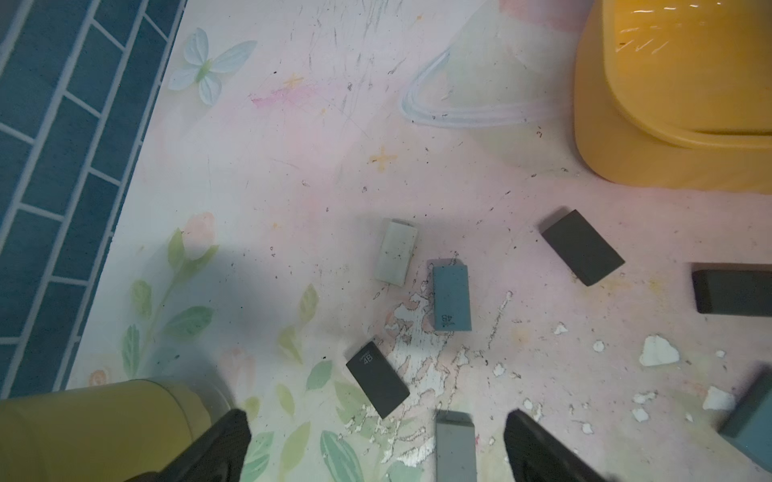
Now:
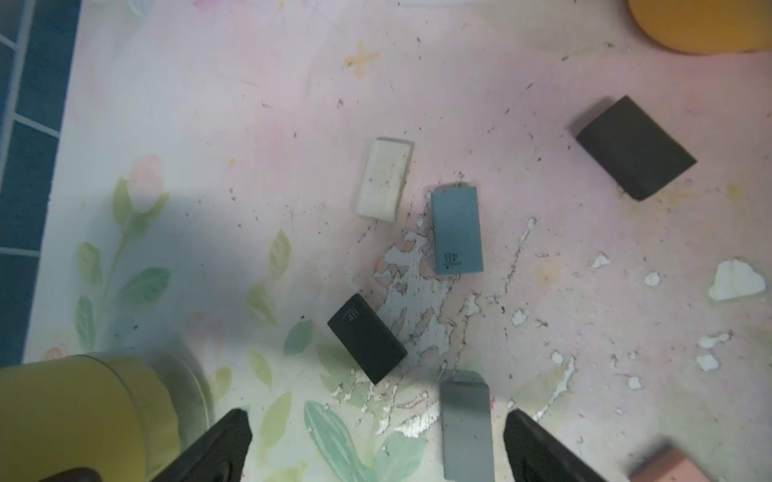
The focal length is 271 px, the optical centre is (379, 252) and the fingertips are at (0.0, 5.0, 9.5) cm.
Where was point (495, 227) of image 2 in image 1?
[481, 296]
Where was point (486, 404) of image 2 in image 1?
[472, 440]
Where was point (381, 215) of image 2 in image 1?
[393, 281]
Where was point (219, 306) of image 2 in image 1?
[253, 343]
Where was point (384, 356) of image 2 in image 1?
[391, 395]
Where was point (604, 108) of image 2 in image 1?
[561, 216]
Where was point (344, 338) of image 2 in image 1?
[359, 377]
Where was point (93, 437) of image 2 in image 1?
[148, 448]
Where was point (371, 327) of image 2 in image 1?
[382, 369]
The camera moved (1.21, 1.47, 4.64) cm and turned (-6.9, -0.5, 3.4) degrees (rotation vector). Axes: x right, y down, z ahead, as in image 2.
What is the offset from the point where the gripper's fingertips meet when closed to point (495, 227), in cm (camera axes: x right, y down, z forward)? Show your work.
Same point in image 1: (481, 296)
Lens distortion: small, but non-square pixels can throw off triangulation
Depth by eye ≈ 15.1 cm
Right of the camera = (x − centre x) × depth ÷ focal length = (495 − 379) × 15.1 ÷ 271 = 6.5 cm
Down from the camera = (y − centre y) × depth ÷ focal length = (227 − 252) × 15.1 ÷ 271 = -1.4 cm
Offset = (right, down, depth) − fingertips = (6.5, -1.4, 15.1) − (0.0, 5.0, 9.5) = (6.5, -6.4, 5.6) cm
If I closed now, would that point be between the fingertips? no
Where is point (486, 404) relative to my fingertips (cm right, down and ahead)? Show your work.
Same point in image 1: (472, 440)
Lens distortion: small, but non-square pixels can throw off triangulation
Depth by eye ≈ 13.8 cm
Right of the camera ≈ 5.4 cm
Down from the camera ≈ 7.2 cm
Offset = (right, down, depth) − fingertips = (5.4, 7.2, 13.8) − (0.0, 5.0, 9.5) = (5.4, 2.2, 4.3) cm
If I closed now, would that point be between the fingertips? no
